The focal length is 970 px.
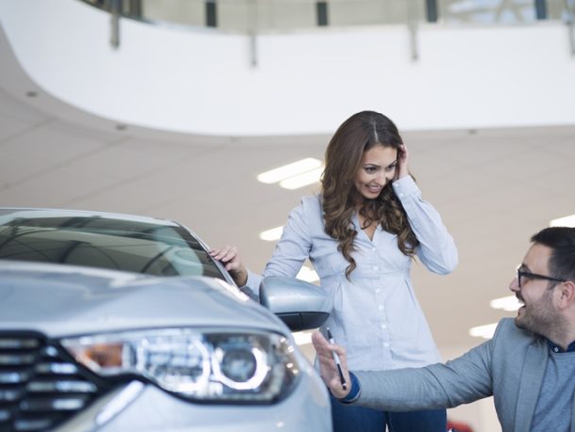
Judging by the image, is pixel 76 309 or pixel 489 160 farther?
pixel 489 160

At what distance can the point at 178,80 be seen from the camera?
7.02 meters

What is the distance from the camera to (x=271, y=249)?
33.9 feet

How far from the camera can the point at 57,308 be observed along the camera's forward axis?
135 cm

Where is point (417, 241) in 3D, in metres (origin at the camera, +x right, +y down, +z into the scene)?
(0.37, 0.07, 2.76)

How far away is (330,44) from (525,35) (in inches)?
57.5

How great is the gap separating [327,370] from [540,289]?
54 cm

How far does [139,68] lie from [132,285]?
18.4ft

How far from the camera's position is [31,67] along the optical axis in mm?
5898

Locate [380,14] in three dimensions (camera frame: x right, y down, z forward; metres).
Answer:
(0.78, -1.69, 8.20)

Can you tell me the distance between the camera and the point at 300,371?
1.48 metres

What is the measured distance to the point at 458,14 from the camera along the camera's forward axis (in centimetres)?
819

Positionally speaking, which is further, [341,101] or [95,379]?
[341,101]

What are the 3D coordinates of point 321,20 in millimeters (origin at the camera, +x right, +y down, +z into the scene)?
(291, -1651, 8248)

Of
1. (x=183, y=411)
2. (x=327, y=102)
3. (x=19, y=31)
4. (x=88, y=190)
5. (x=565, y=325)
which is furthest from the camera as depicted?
(x=88, y=190)

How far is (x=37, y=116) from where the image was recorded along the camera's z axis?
672 centimetres

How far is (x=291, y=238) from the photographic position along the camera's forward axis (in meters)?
2.80

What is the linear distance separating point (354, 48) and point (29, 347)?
20.1 ft

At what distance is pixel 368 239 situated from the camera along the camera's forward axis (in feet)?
8.99

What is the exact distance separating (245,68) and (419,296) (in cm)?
585

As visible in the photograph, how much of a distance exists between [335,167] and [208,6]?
19.6 ft

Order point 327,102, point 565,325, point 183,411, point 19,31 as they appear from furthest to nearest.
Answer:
point 327,102 > point 19,31 > point 565,325 > point 183,411

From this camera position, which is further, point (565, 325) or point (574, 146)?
point (574, 146)
